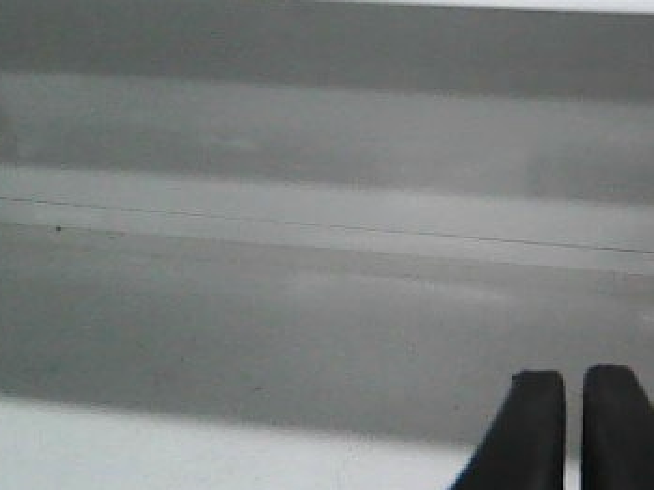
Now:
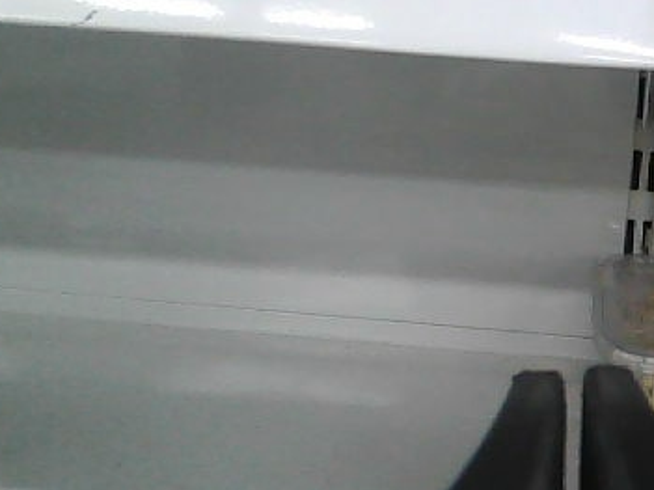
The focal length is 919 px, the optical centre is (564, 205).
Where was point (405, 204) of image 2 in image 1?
[519, 124]
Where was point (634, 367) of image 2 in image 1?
out of view
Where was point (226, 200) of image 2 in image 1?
[343, 123]
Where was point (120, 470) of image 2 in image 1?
[260, 393]
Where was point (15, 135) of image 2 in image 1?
[140, 63]
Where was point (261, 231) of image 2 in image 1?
[379, 154]
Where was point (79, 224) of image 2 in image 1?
[206, 149]
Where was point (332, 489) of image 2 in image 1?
[460, 414]
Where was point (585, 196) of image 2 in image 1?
out of view
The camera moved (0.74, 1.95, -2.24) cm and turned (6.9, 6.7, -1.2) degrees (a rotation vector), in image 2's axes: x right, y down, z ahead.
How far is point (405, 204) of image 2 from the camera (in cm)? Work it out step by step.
Match in image 1: (519, 124)
Lens distortion: small
With the camera's turn undone = (519, 124) rotated by (-6.9, -6.7, 1.2) degrees = (411, 233)
Disparity in y = 233 − 204 = 29 px
Pixels from centre = 233 − 205 = 28 px
Depth = (focal length × move down − pixels from centre × move ahead) ÷ disparity = (919 × 1.95 − 28 × (-2.24)) ÷ 29 = (1792.05 − (-62.72)) ÷ 29 = 1854.77 ÷ 29 = 64.0 cm
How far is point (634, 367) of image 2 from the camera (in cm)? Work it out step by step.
Match in image 1: out of view, so can't triangulate
Depth ≈ 48.6 cm
